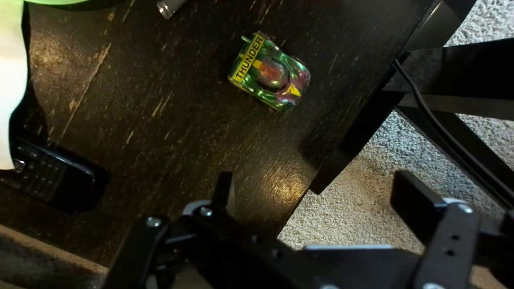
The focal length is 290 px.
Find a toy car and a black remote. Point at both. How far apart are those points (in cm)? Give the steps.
Toy car: at (271, 74), depth ~ 27.5 cm
Black remote: at (56, 176), depth ~ 30.2 cm
Difference across the image ~ 24.0 cm
Depth difference = 30.2 - 27.5 = 2.7 cm
Straight-line distance = sqrt(difference across the image**2 + depth difference**2) = sqrt(24.0**2 + 2.7**2) = 24.2 cm
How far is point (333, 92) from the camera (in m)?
0.336
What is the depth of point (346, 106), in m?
0.341
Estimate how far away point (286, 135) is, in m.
0.339
